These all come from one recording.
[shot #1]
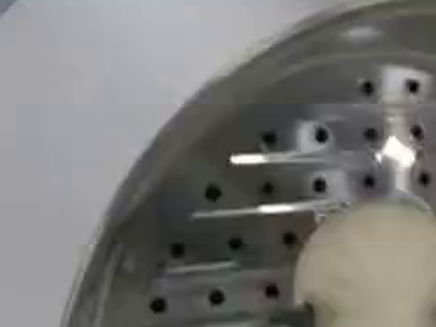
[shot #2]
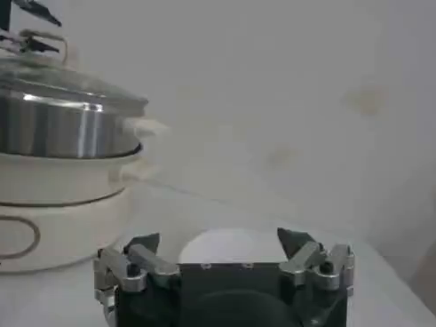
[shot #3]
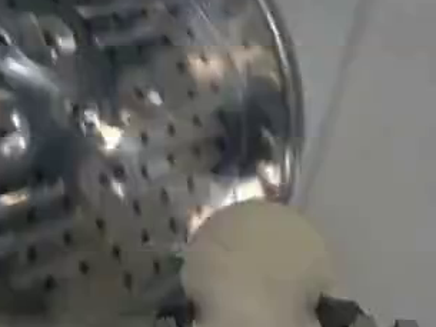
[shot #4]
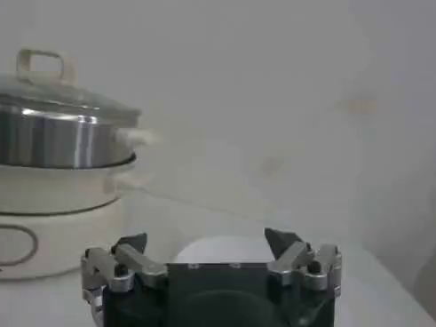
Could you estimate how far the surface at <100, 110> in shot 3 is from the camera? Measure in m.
approximately 0.35 m
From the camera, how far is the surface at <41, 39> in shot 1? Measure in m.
approximately 0.41 m
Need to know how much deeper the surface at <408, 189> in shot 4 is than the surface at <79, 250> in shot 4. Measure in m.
approximately 0.33 m
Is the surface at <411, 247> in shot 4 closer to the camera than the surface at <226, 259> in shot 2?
no
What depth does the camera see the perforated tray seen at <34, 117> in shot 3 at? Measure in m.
approximately 0.32 m
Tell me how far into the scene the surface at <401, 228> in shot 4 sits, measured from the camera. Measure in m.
approximately 0.70 m
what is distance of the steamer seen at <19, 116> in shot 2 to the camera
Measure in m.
approximately 0.27 m
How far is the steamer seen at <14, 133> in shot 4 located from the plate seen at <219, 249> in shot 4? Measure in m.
approximately 0.35 m
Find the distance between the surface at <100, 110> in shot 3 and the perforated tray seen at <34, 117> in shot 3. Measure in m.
approximately 0.05 m
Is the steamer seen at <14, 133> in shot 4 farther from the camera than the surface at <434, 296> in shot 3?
no
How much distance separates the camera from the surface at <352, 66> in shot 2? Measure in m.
approximately 0.64 m
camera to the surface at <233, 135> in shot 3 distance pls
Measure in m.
approximately 0.38 m
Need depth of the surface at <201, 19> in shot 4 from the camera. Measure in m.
approximately 0.66 m
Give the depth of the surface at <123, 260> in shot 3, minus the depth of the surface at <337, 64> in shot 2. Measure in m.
-0.31 m
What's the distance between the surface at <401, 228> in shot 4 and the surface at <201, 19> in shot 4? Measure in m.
approximately 0.67 m
